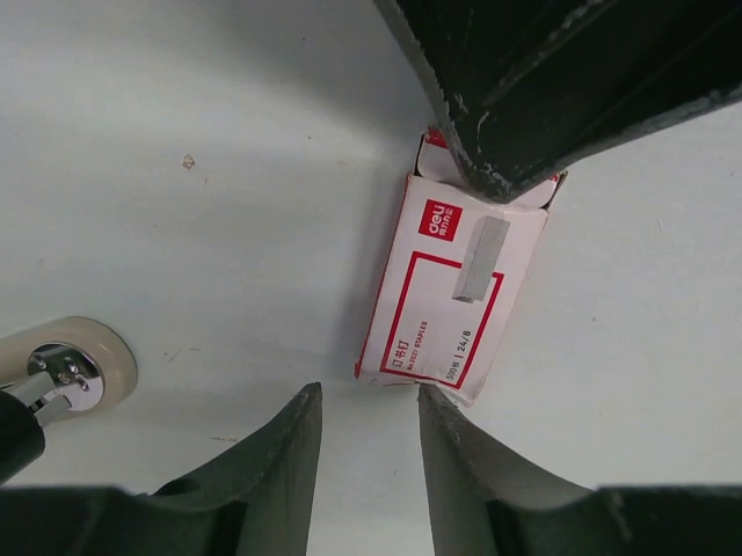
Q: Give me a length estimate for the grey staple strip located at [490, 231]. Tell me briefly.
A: The longest side of the grey staple strip located at [490, 231] is approximately 0.025 metres.
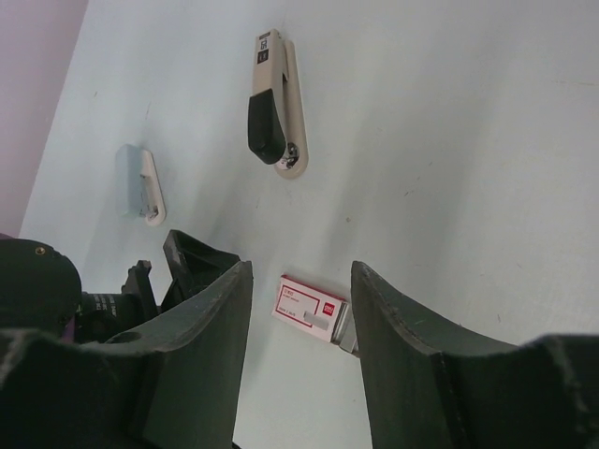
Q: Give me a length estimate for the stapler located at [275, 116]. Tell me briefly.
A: The longest side of the stapler located at [275, 116] is approximately 0.150 metres.
